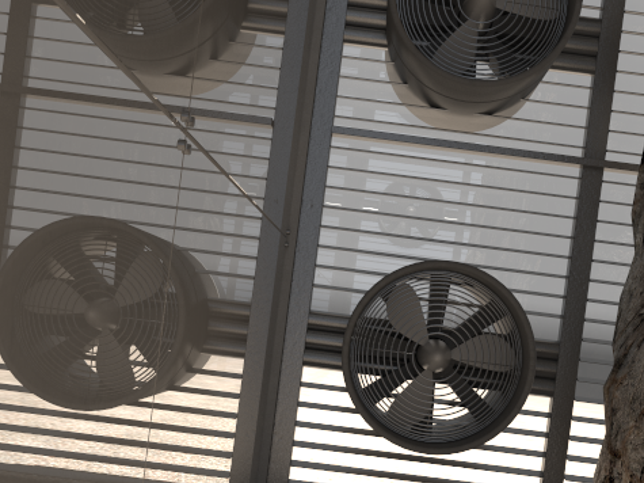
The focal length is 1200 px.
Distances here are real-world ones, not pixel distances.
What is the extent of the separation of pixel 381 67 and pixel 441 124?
775 mm

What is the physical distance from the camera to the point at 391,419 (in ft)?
33.3

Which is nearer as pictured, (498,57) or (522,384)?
(522,384)

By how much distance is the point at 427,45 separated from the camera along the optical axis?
1111cm

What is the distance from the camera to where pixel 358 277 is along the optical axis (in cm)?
1136

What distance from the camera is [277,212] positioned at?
385 inches

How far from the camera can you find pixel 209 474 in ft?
24.0

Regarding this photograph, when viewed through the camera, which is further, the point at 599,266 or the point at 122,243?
the point at 599,266

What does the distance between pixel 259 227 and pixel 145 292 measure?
3.93 metres

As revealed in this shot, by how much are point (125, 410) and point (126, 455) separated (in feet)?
0.75

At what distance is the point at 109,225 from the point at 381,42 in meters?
7.81

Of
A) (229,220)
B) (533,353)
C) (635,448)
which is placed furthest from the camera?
(533,353)

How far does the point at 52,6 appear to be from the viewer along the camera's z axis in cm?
304

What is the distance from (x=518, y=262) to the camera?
1132cm

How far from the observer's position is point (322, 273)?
11.4 metres

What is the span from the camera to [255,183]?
26.2ft

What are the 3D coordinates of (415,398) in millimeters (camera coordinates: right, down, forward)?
(793, 1327, 10109)

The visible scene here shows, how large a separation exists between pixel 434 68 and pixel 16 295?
7335 mm

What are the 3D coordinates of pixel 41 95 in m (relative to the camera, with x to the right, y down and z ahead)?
(-0.69, -0.35, 3.03)

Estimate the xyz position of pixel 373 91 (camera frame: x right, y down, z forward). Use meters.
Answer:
(0.49, -1.40, 11.48)

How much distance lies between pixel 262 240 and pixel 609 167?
385 cm

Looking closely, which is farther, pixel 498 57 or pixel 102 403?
pixel 498 57

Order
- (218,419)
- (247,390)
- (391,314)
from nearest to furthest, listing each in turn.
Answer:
(218,419) → (247,390) → (391,314)
